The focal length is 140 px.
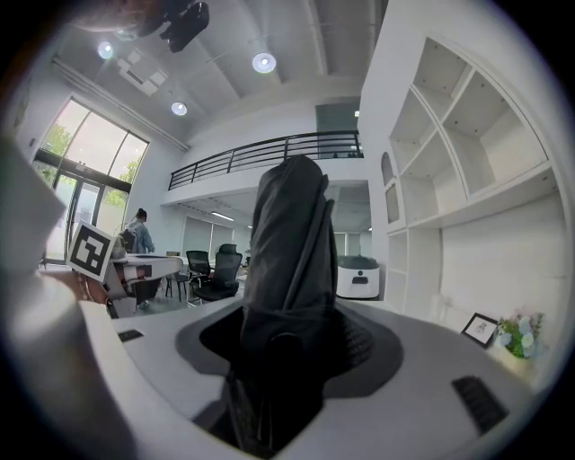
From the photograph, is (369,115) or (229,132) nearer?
(369,115)

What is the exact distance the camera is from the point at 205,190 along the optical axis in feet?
9.894

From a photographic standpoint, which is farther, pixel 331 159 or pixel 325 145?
pixel 325 145

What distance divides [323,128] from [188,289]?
542.0 cm

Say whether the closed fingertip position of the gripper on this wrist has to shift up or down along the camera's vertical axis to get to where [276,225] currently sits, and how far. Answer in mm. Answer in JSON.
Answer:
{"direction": "up", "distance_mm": 57}

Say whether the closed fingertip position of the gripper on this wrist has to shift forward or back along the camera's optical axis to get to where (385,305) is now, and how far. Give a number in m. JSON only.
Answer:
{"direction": "forward", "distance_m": 0.658}

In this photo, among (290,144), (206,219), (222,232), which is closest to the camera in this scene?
(290,144)

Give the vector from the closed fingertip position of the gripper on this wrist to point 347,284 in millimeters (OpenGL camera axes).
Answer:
(565, -469, -1143)

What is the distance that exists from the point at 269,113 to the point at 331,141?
7.281 ft

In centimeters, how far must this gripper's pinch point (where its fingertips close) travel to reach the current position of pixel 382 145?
202.5

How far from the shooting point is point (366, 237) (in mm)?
6037

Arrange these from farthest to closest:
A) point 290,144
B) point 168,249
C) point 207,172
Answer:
point 168,249, point 207,172, point 290,144

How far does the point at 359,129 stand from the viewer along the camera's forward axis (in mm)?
2206

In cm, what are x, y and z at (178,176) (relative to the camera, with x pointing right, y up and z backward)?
(-402.2, 197.6, -385.2)

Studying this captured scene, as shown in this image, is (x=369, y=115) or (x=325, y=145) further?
(x=325, y=145)

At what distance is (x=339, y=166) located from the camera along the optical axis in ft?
7.352

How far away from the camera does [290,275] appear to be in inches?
3.31

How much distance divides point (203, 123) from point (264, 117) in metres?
2.785

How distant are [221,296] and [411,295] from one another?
6.523ft

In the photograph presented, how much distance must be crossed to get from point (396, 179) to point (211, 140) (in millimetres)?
5256

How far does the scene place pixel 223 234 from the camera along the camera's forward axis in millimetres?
6406

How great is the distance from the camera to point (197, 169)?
356.6 centimetres

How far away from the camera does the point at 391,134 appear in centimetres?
68.0

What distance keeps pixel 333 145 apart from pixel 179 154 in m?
5.792

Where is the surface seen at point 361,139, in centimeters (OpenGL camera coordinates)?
(138.6, 181.3, -220.5)

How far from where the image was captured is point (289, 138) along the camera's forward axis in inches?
110.12

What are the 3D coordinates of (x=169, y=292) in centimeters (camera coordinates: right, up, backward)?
(-244.4, -121.9, -206.2)
